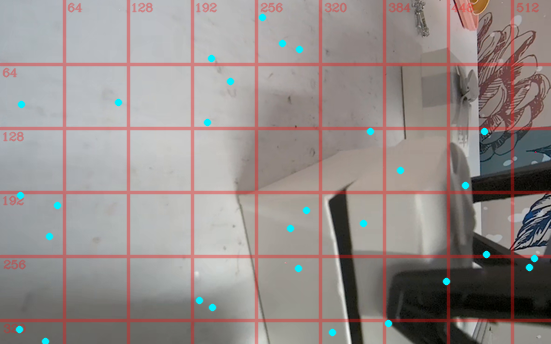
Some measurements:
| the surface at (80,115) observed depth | 6.9 centimeters |
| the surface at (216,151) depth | 9.7 centimeters |
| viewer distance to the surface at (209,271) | 9.5 centimeters |
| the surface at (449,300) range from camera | 7.4 centimeters |
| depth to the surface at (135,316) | 7.7 centimeters |
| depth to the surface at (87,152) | 7.0 centimeters |
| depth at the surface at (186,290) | 8.8 centimeters |
